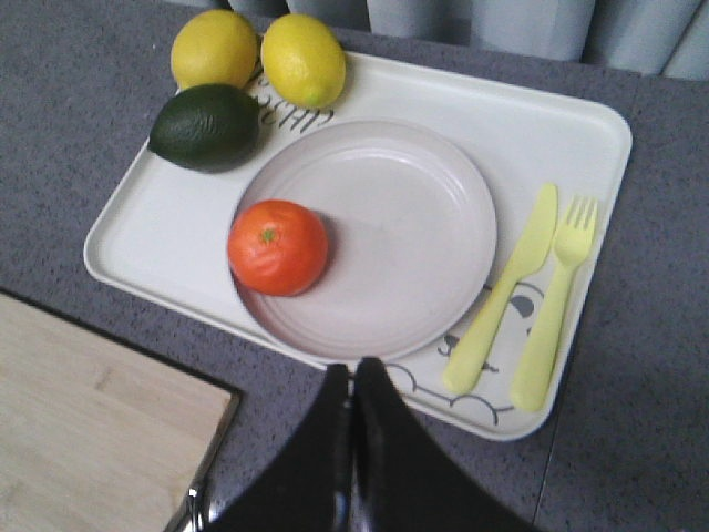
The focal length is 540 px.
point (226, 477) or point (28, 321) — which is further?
point (28, 321)

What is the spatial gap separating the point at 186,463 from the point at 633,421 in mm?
289

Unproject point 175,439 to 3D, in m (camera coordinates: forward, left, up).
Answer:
(0.373, 0.119, -0.127)

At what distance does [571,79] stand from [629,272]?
16.9 centimetres

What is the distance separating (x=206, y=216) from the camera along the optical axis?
45.5 cm

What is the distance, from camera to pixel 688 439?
1.100 ft

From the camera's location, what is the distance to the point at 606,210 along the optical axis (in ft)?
1.27

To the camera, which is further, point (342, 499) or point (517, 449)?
point (517, 449)

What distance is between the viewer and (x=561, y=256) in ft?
1.25

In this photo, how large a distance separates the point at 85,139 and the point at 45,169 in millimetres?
45

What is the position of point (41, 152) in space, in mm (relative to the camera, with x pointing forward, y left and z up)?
(517, 291, 95)

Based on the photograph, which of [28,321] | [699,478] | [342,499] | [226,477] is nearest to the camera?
[342,499]

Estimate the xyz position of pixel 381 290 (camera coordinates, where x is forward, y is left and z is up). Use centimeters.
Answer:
(40.3, -2.3, -2.8)

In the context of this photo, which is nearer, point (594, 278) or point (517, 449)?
point (517, 449)

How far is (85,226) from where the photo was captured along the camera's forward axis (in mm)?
474

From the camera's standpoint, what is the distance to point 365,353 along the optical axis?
1.254ft

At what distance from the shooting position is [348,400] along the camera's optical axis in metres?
0.09

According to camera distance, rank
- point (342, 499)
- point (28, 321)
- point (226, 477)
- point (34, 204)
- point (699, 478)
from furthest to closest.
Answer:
point (34, 204), point (28, 321), point (226, 477), point (699, 478), point (342, 499)

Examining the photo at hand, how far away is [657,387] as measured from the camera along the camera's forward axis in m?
0.35

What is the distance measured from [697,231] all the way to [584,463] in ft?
0.59

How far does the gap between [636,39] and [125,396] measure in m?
0.47

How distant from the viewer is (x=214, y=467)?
1.236 feet
